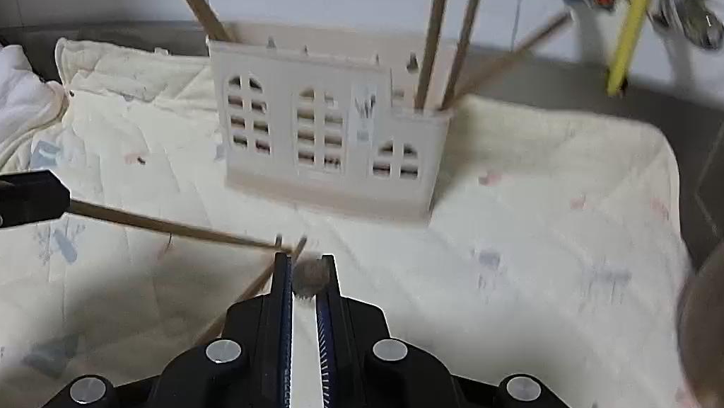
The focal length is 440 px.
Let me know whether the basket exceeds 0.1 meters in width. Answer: yes
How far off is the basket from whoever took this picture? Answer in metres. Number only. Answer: 0.334
